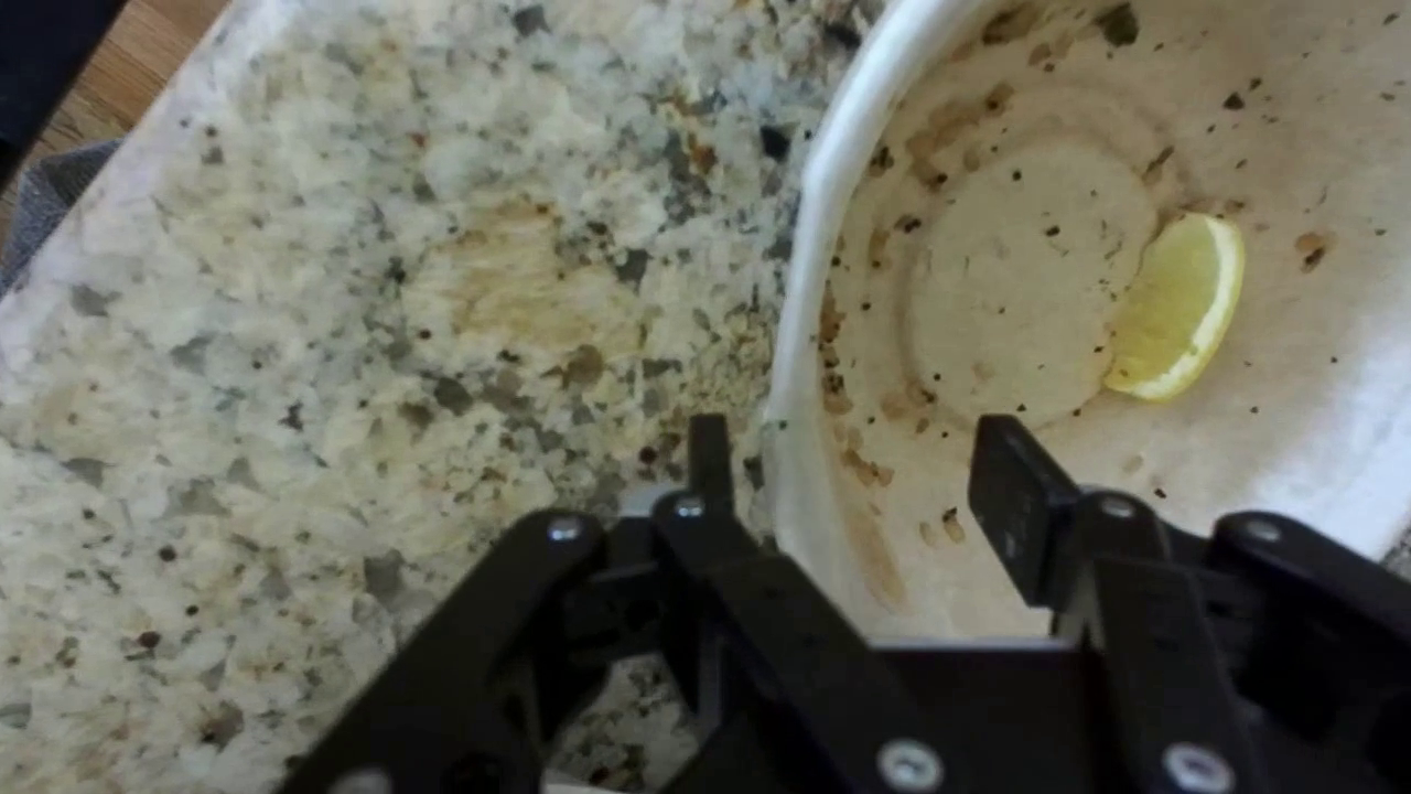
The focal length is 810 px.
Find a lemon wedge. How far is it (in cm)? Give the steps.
Location: (1180, 309)
Edge pixels: (1138, 400), (1217, 217)
Size in pixels = √((1217 - 1138)² + (400 - 217)²) = 199 px
Real size ≈ 5.3 cm
Distance = focal length · real size / size in pixels = 810 · 5.3 / 199 = 21.6 cm
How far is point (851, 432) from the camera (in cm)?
21.5
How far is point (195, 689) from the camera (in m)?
0.192
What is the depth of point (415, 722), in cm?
8.1
